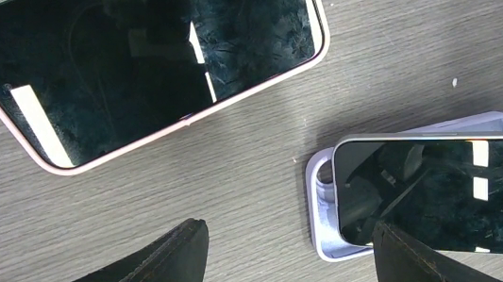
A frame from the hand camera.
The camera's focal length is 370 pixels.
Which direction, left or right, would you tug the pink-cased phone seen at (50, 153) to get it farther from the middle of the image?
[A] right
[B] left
B
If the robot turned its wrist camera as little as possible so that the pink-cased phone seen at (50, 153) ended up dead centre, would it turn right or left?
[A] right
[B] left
B
